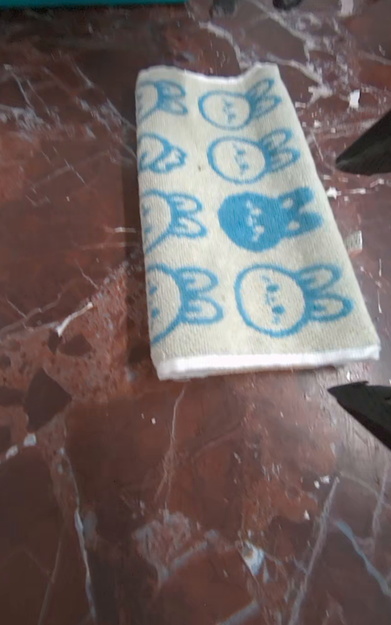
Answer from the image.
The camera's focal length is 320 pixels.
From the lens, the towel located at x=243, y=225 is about 22.9 cm away.
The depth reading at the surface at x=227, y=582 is 16.9 cm.
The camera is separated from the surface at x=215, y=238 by 21.8 cm.
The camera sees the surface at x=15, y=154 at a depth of 23.6 cm.
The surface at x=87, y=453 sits 17.7 cm from the camera.
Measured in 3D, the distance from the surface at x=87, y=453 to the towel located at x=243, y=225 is 17.1 cm.
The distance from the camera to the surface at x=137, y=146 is 24.1 cm.
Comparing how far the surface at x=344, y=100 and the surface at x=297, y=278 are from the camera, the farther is the surface at x=344, y=100.
